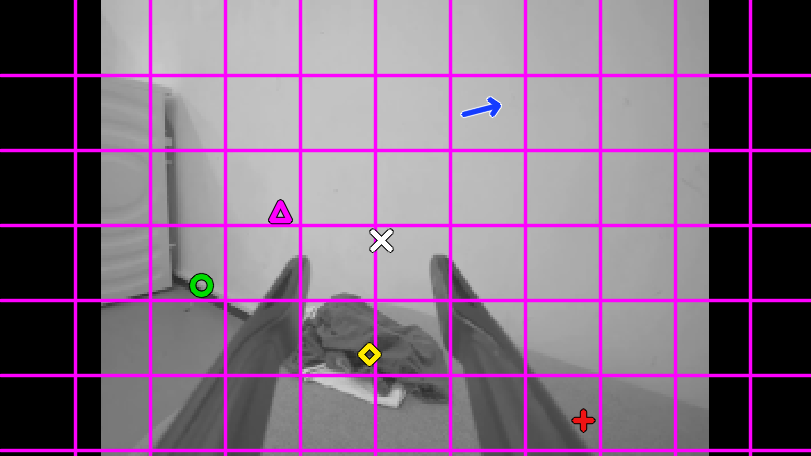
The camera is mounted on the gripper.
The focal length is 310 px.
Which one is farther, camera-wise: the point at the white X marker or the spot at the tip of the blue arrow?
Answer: the point at the white X marker
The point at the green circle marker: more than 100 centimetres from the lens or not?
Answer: yes
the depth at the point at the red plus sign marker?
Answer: around 37.2 centimetres
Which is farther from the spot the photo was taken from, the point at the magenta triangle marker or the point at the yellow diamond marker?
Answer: the point at the magenta triangle marker
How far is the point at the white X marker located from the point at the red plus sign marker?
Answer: around 56.3 centimetres
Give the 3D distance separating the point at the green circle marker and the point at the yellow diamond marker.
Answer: around 122.6 centimetres
